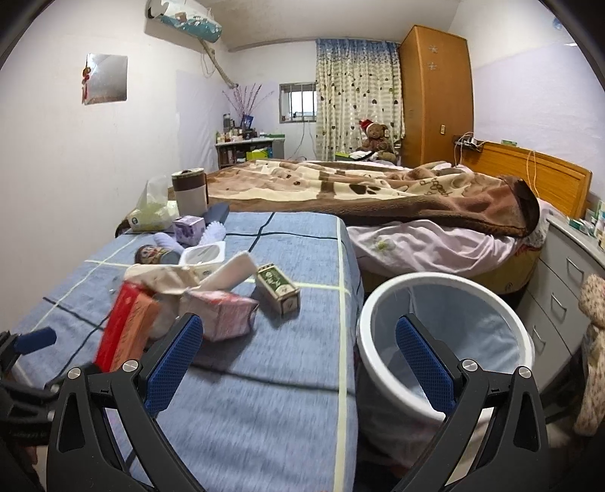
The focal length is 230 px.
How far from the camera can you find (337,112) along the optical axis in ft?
7.519

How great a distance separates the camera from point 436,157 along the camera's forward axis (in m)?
1.666

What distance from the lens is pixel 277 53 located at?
2080 mm

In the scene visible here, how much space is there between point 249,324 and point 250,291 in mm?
81

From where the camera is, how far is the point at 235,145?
95.75 inches

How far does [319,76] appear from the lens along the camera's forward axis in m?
2.110

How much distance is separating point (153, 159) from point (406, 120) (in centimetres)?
248.2

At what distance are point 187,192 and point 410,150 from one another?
2266 millimetres

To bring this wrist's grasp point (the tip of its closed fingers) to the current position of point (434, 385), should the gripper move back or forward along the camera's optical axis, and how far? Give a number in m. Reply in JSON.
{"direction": "back", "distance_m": 0.064}

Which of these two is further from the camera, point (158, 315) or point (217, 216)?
point (217, 216)

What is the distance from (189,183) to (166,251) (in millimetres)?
238

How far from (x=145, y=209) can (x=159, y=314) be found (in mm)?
434

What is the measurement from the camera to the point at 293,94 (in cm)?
235.0

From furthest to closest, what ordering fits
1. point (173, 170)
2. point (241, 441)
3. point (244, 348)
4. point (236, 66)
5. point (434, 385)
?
point (236, 66)
point (173, 170)
point (244, 348)
point (241, 441)
point (434, 385)

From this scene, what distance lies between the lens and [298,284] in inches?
12.38

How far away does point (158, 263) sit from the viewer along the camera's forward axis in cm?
29.7

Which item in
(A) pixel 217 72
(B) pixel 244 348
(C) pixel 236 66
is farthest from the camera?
(C) pixel 236 66

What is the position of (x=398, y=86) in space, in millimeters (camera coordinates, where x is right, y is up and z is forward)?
(1137, 1840, 1942)

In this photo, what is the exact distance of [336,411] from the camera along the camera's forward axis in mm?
156

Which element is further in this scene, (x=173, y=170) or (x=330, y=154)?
(x=330, y=154)

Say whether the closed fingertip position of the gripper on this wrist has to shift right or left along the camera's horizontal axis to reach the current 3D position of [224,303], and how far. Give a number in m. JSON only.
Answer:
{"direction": "left", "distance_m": 0.065}

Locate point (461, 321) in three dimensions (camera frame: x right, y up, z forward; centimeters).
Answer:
(25.8, -10.9, 28.5)

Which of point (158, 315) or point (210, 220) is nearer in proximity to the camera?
point (158, 315)

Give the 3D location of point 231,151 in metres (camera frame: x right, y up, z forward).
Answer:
(-0.752, 1.139, 2.429)

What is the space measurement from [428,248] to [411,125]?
6.491 ft

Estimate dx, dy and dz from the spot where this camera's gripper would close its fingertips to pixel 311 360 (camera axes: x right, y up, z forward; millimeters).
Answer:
(12, -68, 76)

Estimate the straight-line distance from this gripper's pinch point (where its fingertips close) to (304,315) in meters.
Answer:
0.138
